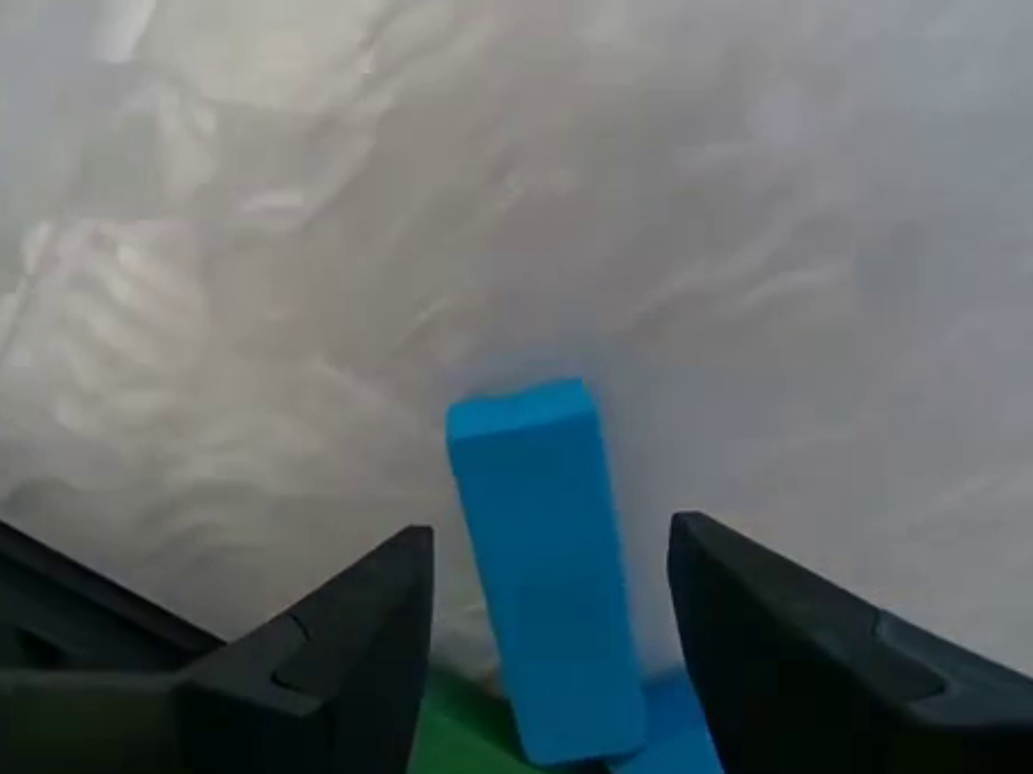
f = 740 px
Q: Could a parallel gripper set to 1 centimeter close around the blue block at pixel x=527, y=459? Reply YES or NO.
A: NO
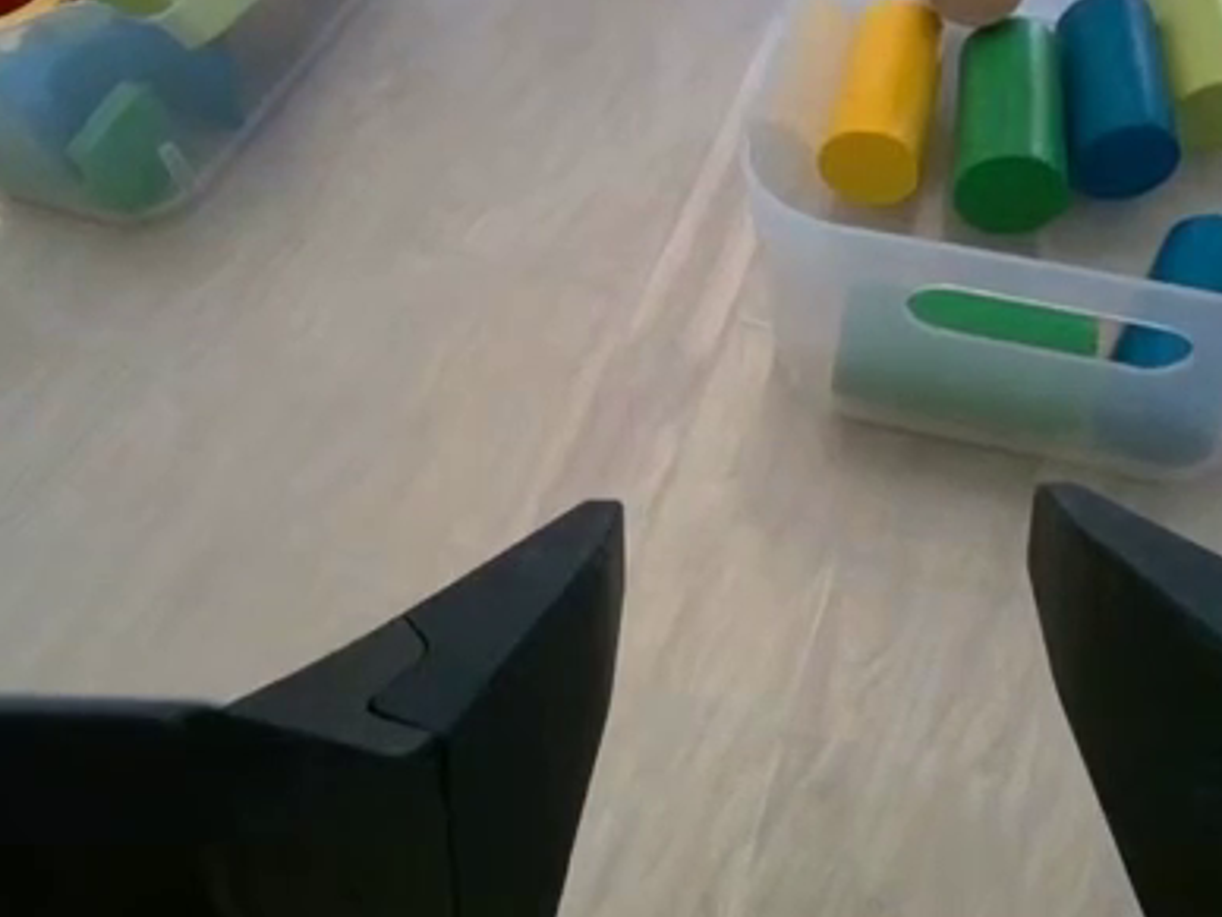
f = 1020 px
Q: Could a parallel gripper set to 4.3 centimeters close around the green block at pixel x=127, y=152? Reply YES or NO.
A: YES
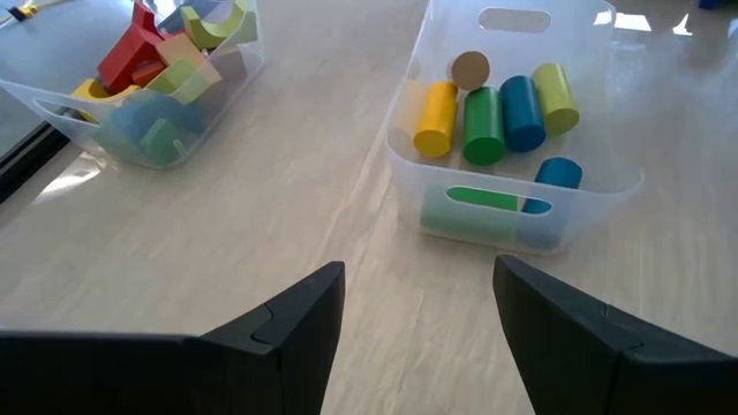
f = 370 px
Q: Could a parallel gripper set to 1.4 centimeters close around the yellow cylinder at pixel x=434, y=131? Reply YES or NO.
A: NO
